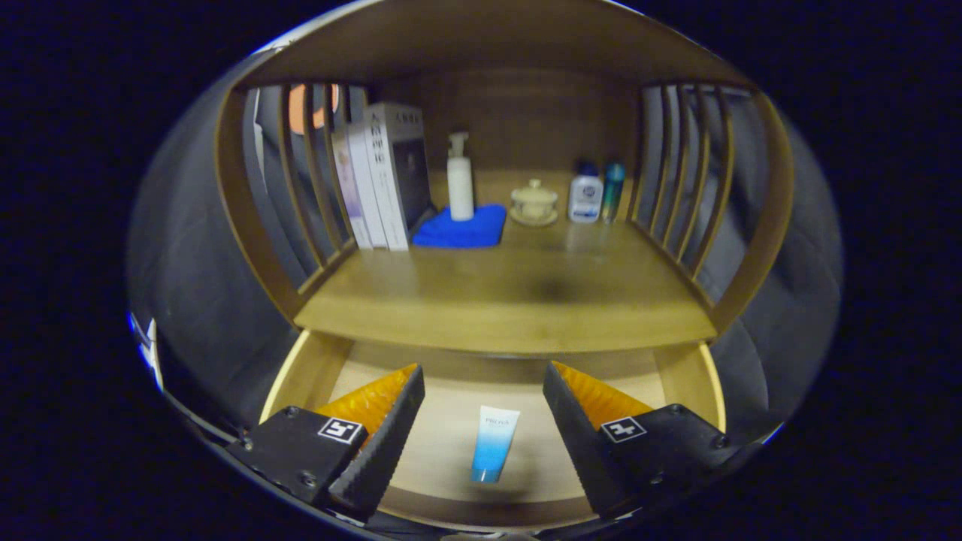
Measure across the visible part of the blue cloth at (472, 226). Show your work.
True size ≈ 14.2 cm
Edge pixels: (417, 230), (503, 224)
Size in pixels = √((503 - 417)² + (230 - 224)²) = 86 px
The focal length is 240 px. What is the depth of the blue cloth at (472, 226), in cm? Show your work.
Depth = focal length · true size / size in pixels = 240 · 14.2 / 86 = 39.6 cm
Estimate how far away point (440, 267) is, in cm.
31.3
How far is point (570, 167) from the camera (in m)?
0.419
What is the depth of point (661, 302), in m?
0.227
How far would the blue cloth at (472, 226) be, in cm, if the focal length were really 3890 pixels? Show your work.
Depth = focal length · true size / size in pixels = 3890 · 14.2 / 86 = 642.3 cm
